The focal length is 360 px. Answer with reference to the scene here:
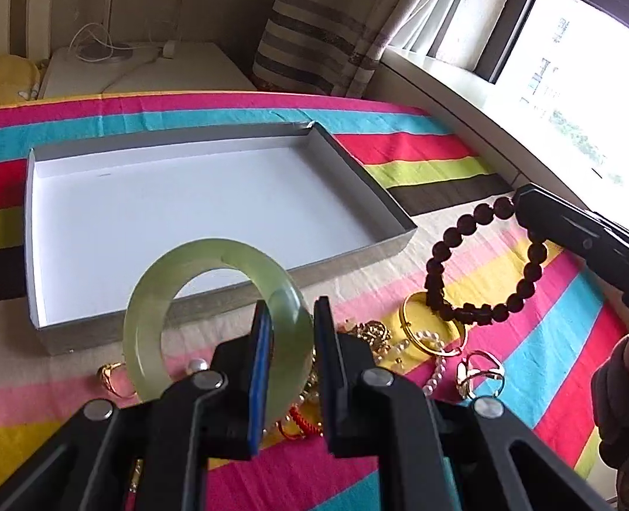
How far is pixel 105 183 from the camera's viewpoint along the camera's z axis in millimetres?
252

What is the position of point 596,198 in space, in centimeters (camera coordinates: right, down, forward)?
(49.7, -8.4, 48.6)

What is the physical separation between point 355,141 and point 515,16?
0.785 metres

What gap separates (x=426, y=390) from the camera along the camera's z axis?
0.744 feet

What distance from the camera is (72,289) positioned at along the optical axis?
189mm

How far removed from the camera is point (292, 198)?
0.318 metres

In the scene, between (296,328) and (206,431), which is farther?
(296,328)

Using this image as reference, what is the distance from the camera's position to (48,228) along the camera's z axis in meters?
0.206

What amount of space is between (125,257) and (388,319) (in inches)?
7.57

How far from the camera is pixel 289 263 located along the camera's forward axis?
10.52 inches

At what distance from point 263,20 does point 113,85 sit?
23.64 inches

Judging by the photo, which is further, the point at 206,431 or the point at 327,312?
the point at 327,312

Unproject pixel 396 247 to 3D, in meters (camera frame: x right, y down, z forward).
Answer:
(0.068, -0.006, 0.295)

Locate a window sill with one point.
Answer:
(459, 95)

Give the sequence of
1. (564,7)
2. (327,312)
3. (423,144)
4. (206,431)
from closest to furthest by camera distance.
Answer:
(206,431) → (327,312) → (423,144) → (564,7)

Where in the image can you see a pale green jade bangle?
(154, 299)

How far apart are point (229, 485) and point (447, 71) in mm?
842

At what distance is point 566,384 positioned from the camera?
274 mm

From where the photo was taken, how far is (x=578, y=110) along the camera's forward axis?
722 mm
